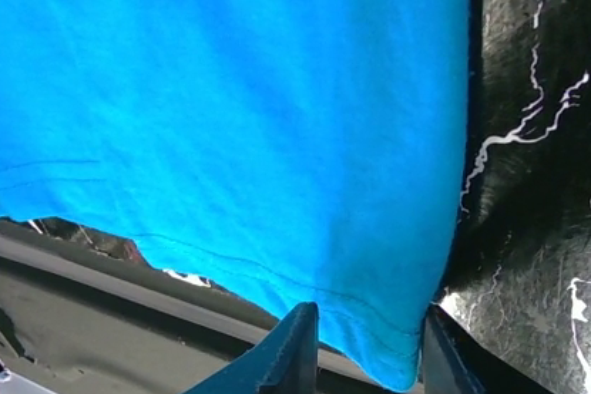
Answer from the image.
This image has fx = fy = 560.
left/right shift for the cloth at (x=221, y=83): Left 35 mm
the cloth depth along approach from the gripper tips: 34 mm
